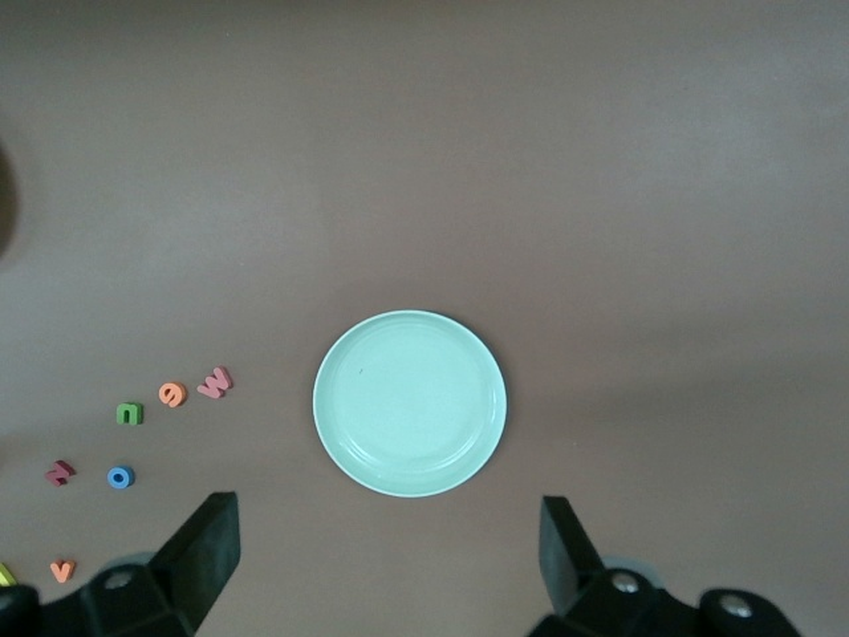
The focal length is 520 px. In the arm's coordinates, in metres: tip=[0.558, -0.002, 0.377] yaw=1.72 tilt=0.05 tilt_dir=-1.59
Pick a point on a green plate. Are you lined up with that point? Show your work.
Green plate: pixel (409, 402)
Going straight down, the gripper lands at: (431, 339)
Gap right in the image ≈ -0.025 m
Gap up in the image ≈ -0.068 m
Image right, in the arm's axes = (cos(yaw), sin(yaw)) = (cos(1.72), sin(1.72)) = (-0.149, 0.989)
Image up, in the arm's axes = (-sin(yaw), cos(yaw)) = (-0.989, -0.149)
Move = gap right * image right + gap up * image up = -0.025 * (-0.149, 0.989) + (-0.068) * (-0.989, -0.149) = (0.071, -0.015) m
Goal = tip + move = (0.558, -0.002) + (0.071, -0.015) = (0.629, -0.017) m
Length of the move = sqrt(0.071^2 + (-0.015)^2) = 0.073 m
Lined up (within 0.02 m)? 0.073 >= 0.02, so no
